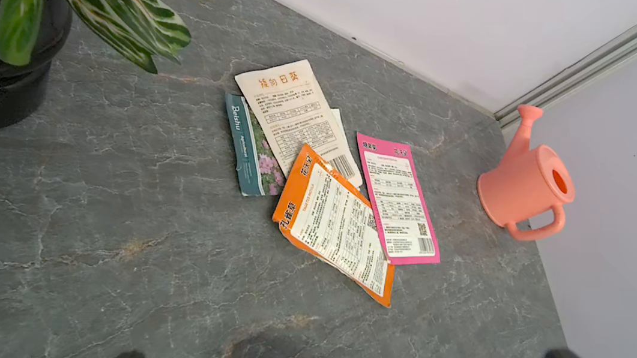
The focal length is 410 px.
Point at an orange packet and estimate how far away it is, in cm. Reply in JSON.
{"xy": [325, 215], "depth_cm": 45.9}
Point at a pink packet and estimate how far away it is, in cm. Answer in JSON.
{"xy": [409, 237], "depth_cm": 54.1}
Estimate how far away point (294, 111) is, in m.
0.503
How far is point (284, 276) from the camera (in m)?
0.407
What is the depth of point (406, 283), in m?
0.506
